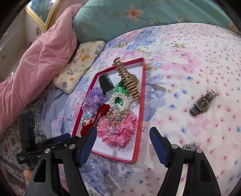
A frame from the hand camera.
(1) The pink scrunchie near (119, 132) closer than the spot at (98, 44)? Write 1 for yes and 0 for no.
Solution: 1
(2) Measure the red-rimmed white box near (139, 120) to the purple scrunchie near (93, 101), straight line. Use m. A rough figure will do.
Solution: 0.14 metres.
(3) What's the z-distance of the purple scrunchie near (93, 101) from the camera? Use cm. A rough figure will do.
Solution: 25 centimetres.
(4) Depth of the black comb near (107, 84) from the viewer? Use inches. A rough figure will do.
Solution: 13 inches.
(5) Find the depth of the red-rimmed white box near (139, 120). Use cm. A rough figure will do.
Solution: 18 centimetres.
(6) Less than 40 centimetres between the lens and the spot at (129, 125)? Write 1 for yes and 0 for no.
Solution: 1
